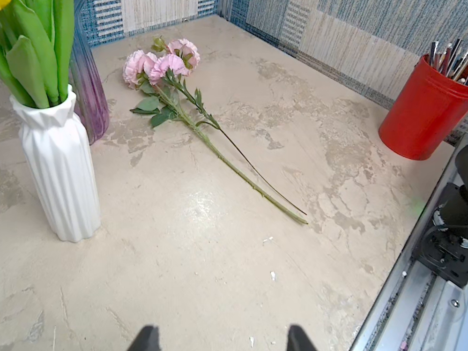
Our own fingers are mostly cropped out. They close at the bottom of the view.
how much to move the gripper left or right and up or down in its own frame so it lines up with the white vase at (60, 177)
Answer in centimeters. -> left 16.3cm / down 6.4cm
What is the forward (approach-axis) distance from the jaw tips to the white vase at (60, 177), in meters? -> 0.210m
